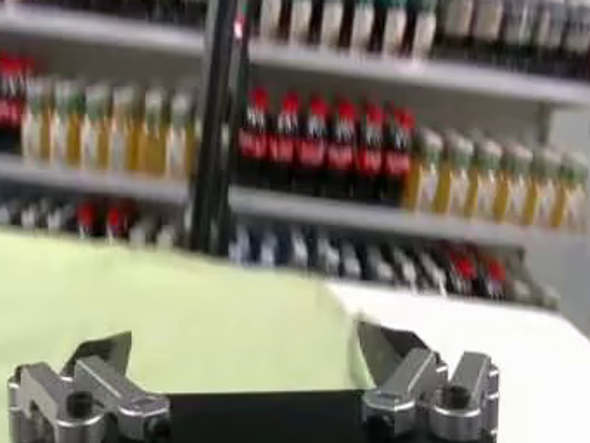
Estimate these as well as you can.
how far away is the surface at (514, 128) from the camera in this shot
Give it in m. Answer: Depth: 1.432 m.
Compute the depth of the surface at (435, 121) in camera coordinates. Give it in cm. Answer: The surface at (435, 121) sits about 139.5 cm away.
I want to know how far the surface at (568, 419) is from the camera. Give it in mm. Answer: The camera is 535 mm from the surface at (568, 419).
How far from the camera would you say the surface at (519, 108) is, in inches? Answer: Roughly 56.3 in.
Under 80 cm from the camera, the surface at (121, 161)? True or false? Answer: False.
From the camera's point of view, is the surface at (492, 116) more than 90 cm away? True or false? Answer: True.
